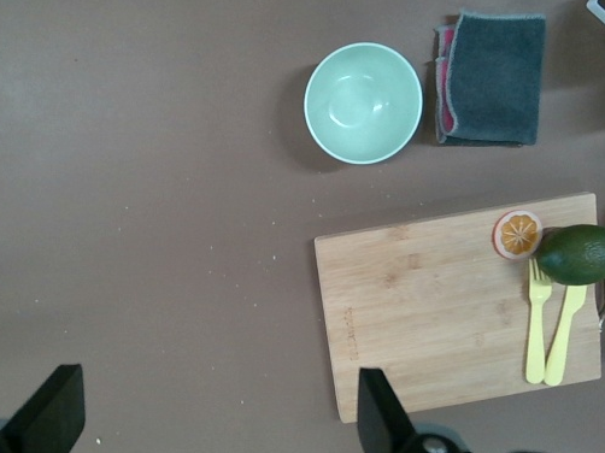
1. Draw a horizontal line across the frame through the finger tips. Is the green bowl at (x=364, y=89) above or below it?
above
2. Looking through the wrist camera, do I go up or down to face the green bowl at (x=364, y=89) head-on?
up
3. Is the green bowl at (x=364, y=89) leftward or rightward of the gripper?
right
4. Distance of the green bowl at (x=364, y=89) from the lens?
501 mm
